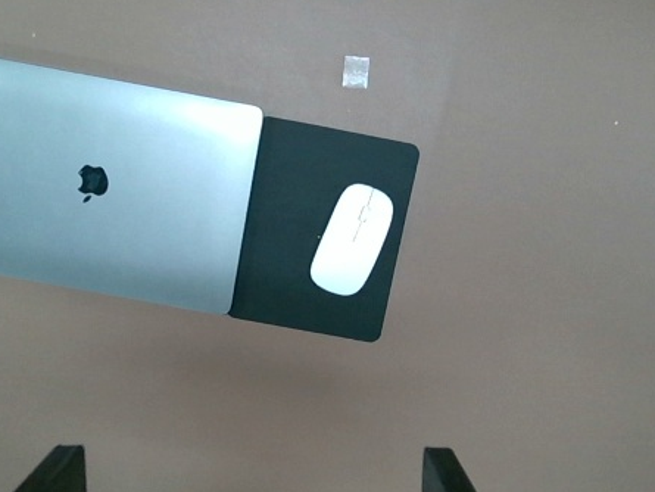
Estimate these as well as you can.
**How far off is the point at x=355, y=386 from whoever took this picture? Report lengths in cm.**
60.4 cm

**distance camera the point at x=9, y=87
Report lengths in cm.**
50.7 cm

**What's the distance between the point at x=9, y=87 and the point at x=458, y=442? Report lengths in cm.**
57.6 cm

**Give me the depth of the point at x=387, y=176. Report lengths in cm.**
56.6 cm

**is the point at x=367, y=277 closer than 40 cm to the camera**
No

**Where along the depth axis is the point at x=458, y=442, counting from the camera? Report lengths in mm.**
624 mm

